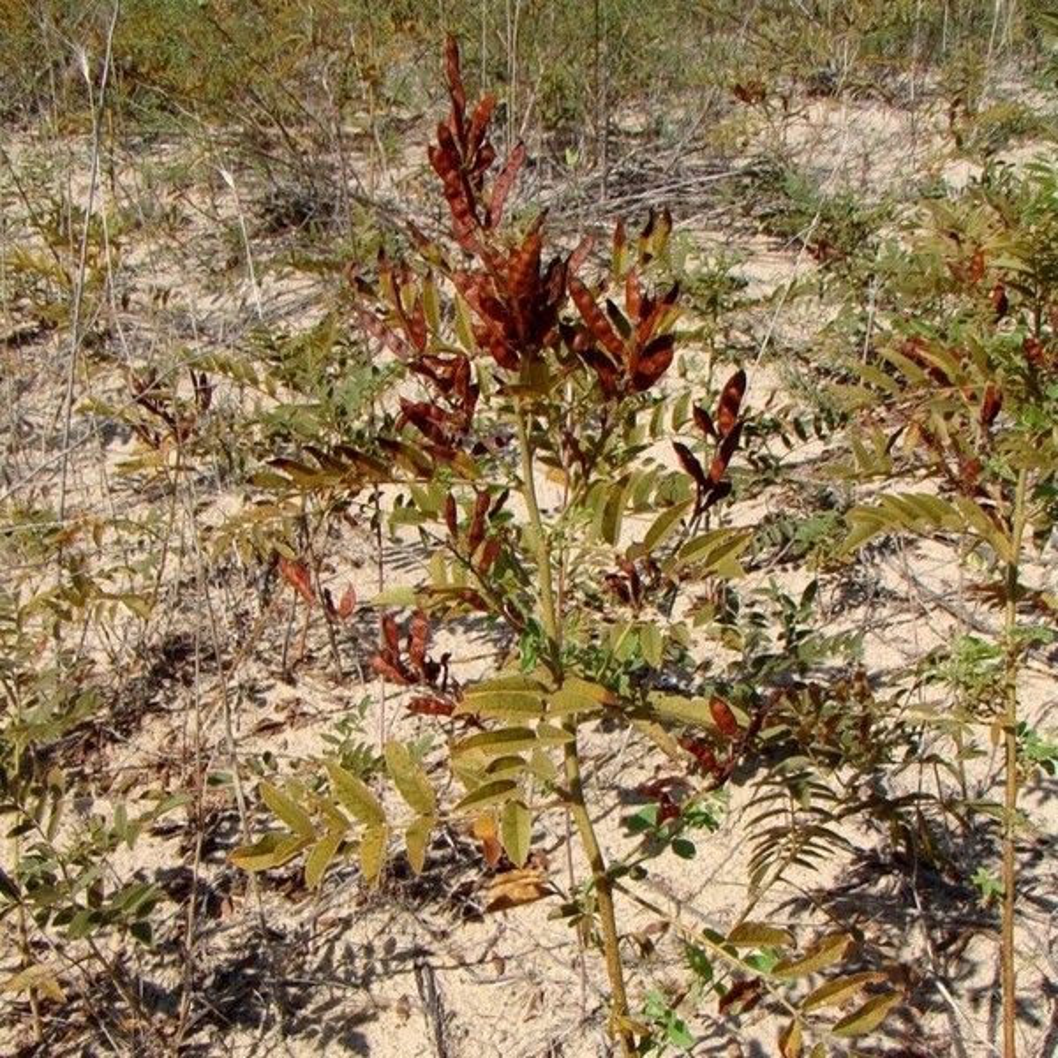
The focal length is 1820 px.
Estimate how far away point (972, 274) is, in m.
0.82
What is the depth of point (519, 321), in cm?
63.8
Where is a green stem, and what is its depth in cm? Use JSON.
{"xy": [575, 755], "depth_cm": 72.9}
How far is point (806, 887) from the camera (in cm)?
97.1
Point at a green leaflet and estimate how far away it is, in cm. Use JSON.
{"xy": [409, 778], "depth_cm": 68.3}
